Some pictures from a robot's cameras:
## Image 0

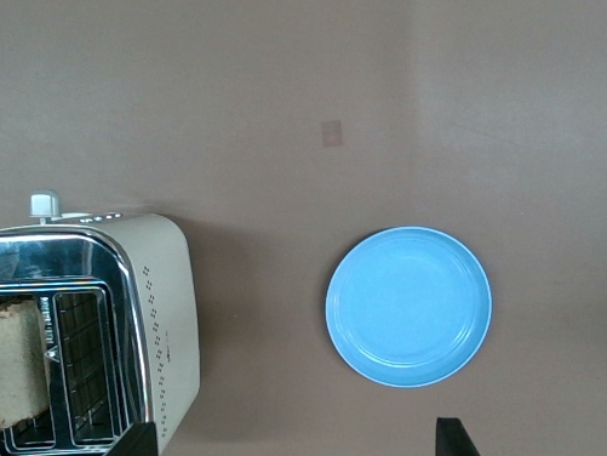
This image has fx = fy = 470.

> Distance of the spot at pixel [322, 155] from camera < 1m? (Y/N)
Y
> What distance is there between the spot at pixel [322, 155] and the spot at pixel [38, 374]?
~0.361m
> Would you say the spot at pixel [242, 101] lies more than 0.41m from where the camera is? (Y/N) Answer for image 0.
Y
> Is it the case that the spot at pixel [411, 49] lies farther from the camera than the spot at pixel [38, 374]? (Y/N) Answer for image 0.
Y
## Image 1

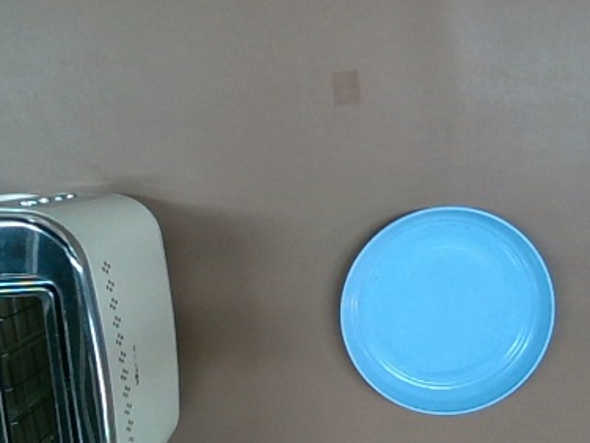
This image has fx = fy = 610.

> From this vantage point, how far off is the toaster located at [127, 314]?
~0.460m
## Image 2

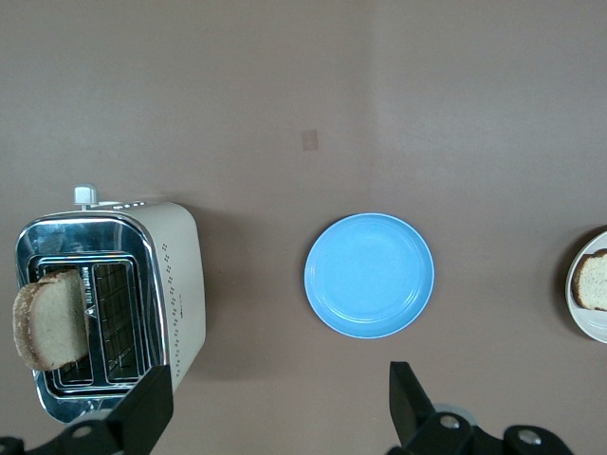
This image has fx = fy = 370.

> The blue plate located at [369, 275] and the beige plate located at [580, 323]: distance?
~0.343m
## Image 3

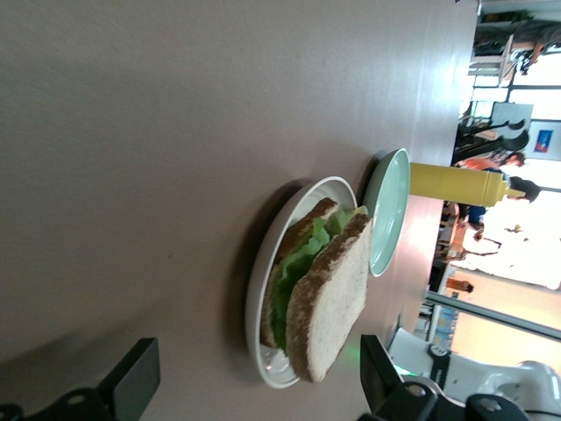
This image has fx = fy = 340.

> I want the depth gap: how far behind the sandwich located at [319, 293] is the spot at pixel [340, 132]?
~0.136m
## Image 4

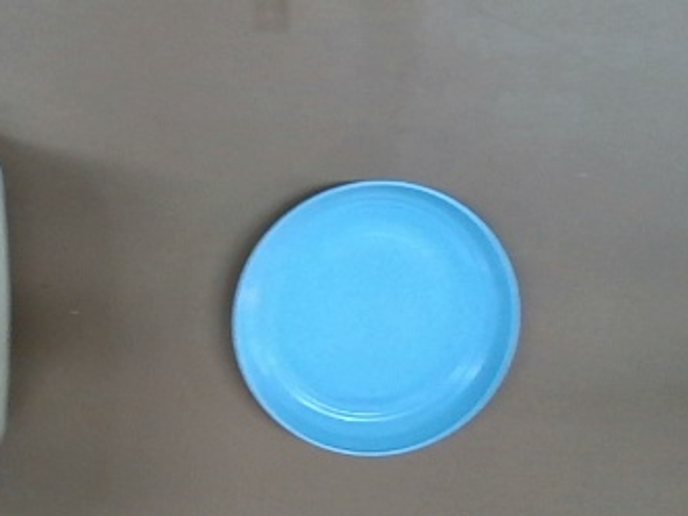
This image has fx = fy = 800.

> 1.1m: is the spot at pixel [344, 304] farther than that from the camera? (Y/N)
N
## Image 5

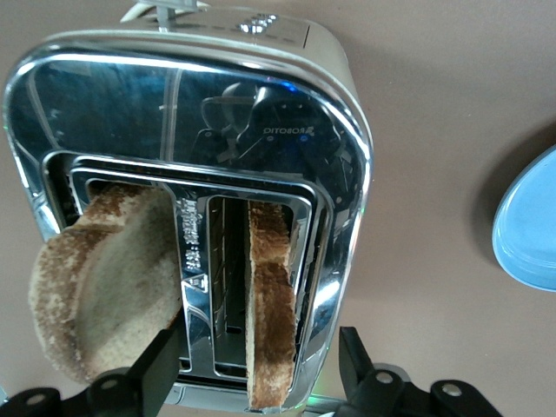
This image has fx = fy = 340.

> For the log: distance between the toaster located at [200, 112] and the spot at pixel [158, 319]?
~0.123m
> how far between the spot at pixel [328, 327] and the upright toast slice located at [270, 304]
~0.068m
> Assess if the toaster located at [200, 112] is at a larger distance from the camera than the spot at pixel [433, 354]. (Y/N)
N
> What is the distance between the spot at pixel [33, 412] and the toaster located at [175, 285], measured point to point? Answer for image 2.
~0.421m
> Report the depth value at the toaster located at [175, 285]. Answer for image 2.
~0.442m
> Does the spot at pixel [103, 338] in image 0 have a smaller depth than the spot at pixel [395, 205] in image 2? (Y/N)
Y
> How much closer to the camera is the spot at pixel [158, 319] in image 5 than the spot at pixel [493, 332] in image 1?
0.374m
